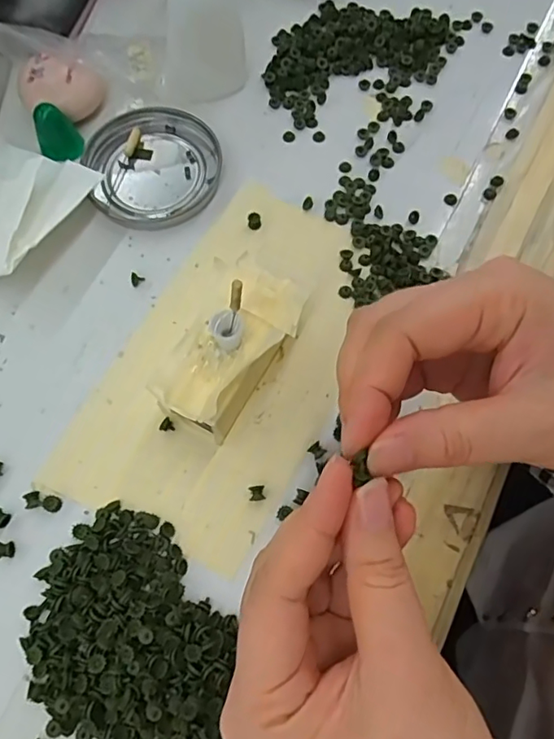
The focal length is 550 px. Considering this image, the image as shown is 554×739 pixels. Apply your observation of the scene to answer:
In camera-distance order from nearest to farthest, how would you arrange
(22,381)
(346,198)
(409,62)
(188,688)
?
(188,688), (22,381), (346,198), (409,62)

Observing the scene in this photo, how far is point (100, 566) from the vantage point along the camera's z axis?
23.9 centimetres

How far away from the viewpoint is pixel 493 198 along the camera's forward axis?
31.6 cm

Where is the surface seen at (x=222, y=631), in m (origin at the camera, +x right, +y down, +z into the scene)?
(-0.024, 0.113, 0.231)

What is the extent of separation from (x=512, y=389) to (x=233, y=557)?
14.3cm

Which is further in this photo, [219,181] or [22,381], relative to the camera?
[219,181]

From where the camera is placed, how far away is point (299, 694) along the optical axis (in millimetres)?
152

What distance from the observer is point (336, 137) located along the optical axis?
0.333m

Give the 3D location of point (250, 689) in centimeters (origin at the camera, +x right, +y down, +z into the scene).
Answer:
(-0.7, 9.0, 15.1)

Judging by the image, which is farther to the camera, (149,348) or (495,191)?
(495,191)

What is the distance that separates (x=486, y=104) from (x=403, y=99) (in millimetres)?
52

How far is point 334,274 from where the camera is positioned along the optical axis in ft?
0.989

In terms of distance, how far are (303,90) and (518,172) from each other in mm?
137

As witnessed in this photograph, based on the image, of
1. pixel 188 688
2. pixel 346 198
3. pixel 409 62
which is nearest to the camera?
pixel 188 688

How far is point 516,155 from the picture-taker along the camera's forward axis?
324mm

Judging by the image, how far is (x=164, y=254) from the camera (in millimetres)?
307

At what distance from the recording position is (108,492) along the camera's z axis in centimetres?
25.9

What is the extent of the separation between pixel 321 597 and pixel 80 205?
0.241 metres

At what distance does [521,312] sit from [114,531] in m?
0.192

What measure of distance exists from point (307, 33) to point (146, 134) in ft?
0.407

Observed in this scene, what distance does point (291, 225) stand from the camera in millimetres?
313

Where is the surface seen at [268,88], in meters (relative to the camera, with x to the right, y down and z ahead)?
(-0.005, -0.173, 0.347)

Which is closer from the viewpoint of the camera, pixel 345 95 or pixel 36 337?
pixel 36 337
